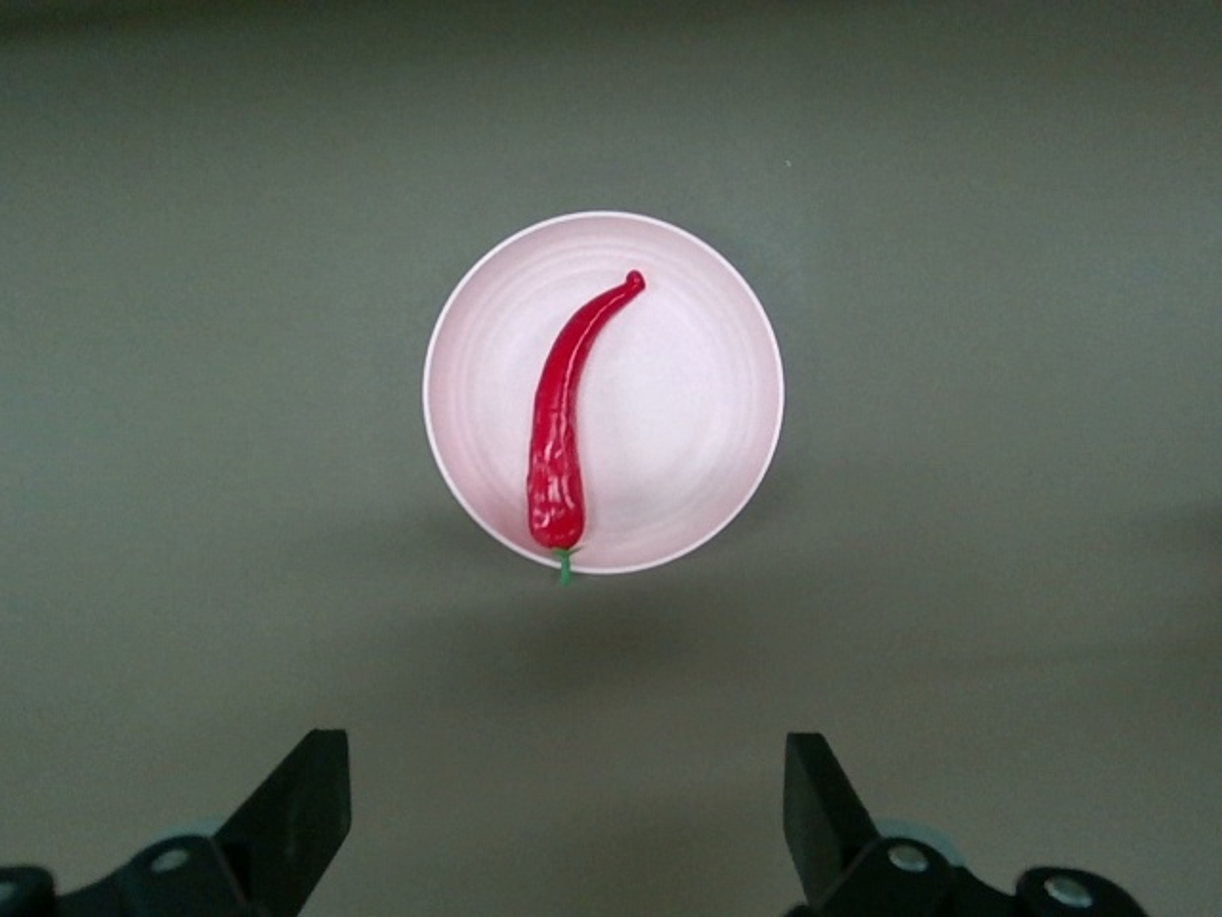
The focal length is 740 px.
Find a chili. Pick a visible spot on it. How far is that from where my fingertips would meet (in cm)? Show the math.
Where the fingertips would meet: pixel (570, 746), depth ≈ 16.4 cm
Chili: pixel (558, 428), depth ≈ 41.0 cm
Ahead = object depth − fingertip depth = 41.0 − 16.4 = 24.6 cm
Right of the fingertips ≈ -2.2 cm
Down from the fingertips ≈ -8.3 cm
Total distance = √(ahead² + right² + down²) = √(24.6² + (-2.2)² + (-8.3)²) = 26.1 cm
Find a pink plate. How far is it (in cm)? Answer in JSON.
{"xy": [688, 421], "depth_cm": 42.6}
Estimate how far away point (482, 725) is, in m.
0.44
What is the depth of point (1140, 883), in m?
0.46
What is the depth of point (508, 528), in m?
0.41
